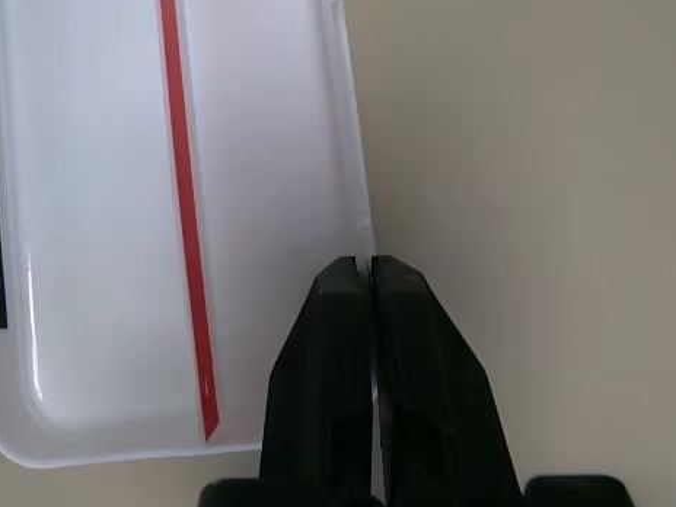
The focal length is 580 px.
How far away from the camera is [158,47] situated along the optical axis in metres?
0.133

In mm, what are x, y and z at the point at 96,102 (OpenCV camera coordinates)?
(-57, -36, 133)

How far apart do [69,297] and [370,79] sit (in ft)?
0.281

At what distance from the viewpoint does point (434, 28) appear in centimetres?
13.2

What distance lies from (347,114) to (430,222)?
31mm

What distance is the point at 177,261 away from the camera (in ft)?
0.423

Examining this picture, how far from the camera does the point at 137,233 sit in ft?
0.427

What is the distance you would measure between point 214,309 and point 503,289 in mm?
63

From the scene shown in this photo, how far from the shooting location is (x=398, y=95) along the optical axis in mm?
130

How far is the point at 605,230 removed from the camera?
0.123 metres

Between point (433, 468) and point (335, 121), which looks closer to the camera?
point (433, 468)

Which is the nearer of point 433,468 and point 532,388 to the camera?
point 433,468

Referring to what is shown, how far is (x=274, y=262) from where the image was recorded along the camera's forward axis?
0.128 meters

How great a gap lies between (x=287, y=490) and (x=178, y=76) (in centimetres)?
10.2

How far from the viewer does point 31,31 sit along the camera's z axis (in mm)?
134

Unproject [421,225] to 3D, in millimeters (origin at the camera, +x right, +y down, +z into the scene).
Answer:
(18, -6, 127)

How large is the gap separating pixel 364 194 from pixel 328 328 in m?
0.047

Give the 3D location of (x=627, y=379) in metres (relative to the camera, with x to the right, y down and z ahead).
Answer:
(0.059, 0.026, 0.118)

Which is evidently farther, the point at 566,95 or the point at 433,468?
the point at 566,95

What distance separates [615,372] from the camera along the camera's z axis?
119 millimetres
